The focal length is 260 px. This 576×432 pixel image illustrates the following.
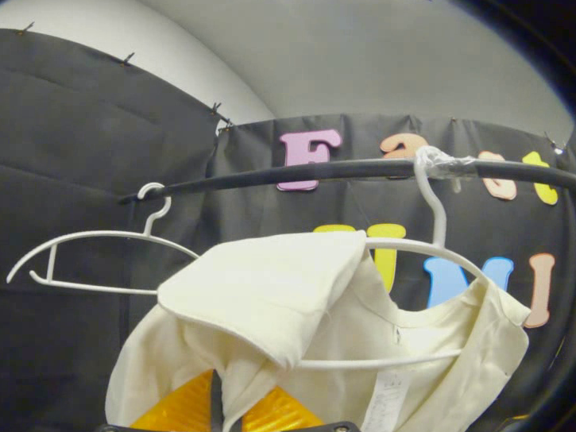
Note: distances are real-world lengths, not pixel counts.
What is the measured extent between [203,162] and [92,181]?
63.2 cm

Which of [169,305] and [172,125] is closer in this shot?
[169,305]

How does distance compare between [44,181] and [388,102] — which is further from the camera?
[388,102]

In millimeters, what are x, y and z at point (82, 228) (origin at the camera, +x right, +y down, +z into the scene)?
(-651, 27, 617)

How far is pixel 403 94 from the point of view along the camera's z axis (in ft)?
6.91

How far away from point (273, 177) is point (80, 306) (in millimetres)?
785

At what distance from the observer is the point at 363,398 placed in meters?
0.15

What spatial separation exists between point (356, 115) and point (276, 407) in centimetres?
120.4

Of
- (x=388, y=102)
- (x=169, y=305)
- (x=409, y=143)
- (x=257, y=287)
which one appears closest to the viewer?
(x=169, y=305)

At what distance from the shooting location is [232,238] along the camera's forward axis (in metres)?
1.01

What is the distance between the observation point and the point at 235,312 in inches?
3.96

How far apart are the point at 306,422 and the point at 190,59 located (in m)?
2.21

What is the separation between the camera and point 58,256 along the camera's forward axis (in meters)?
0.52

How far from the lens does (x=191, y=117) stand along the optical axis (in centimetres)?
120.2

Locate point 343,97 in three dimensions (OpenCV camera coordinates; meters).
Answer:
(0.667, -1.427, 2.401)

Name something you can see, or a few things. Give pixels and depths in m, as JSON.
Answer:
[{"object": "black rail", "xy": [353, 167], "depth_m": 0.227}]

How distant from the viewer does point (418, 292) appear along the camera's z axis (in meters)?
0.70

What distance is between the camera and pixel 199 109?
127.7cm
